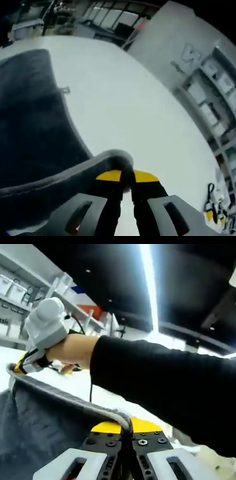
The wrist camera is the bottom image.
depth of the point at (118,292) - 328.0 centimeters.
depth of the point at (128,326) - 592.1 centimeters.
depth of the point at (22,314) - 202.5 centimeters.
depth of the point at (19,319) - 200.3 centimeters.
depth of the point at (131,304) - 384.0 centimeters.
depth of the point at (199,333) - 398.1 centimeters.
